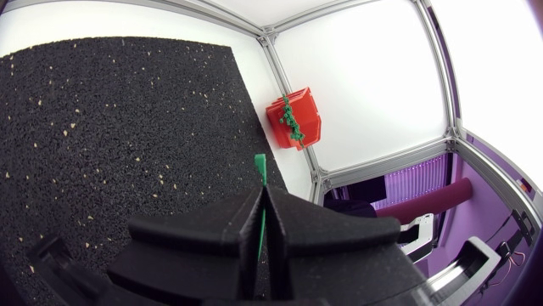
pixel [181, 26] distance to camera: 30.7 cm
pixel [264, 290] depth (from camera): 28.8 cm
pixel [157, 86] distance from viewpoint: 22.1 cm
